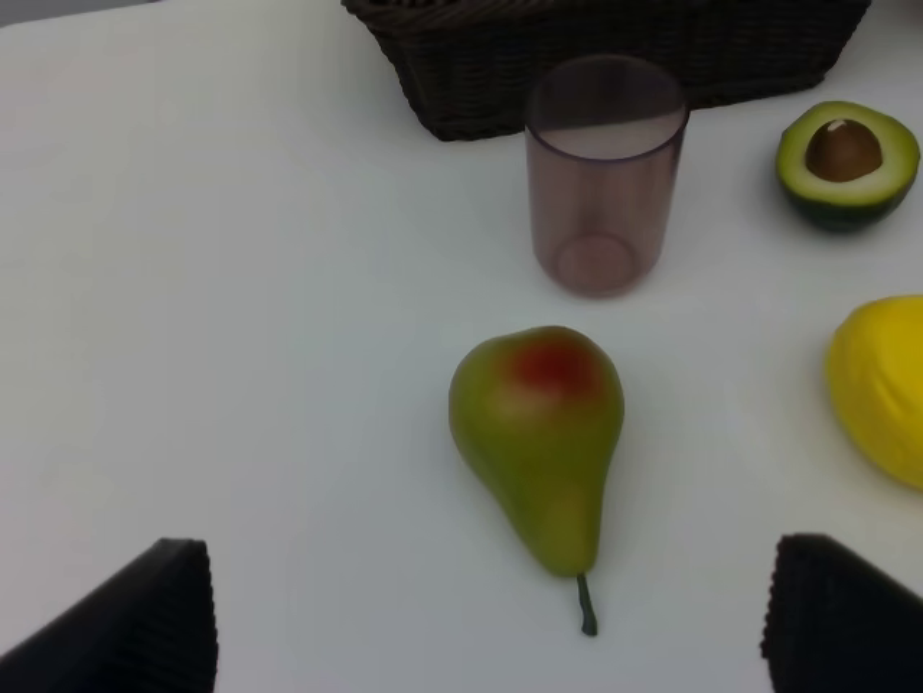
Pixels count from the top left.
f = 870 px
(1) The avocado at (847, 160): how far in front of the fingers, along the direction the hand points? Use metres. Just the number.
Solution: 0.315
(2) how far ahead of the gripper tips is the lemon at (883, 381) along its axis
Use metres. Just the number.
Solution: 0.208
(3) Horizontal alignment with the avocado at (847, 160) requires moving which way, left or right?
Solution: right
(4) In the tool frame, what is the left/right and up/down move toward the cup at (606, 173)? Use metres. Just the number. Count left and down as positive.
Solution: -0.053, -0.003
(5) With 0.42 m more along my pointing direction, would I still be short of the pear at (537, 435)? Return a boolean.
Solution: False
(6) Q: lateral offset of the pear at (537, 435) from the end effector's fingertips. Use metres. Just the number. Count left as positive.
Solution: -0.023
